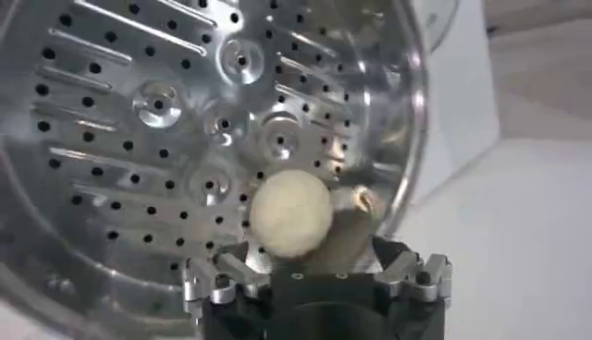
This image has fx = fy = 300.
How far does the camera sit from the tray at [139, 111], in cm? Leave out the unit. 21.6
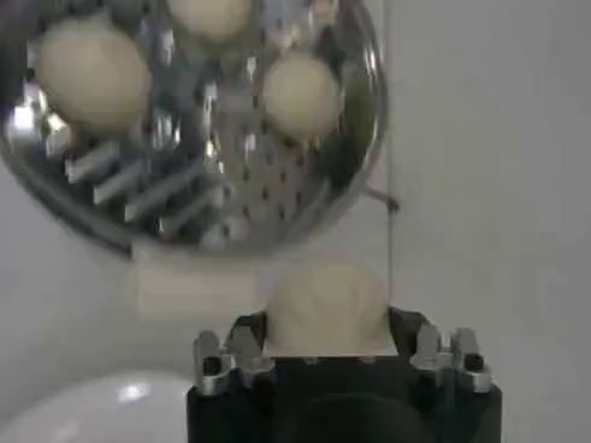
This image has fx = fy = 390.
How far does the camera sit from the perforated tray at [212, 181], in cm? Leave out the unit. 33.4
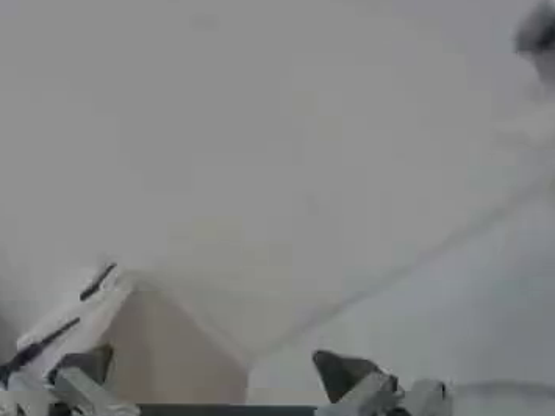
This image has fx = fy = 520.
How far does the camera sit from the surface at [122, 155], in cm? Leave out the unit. 66.3
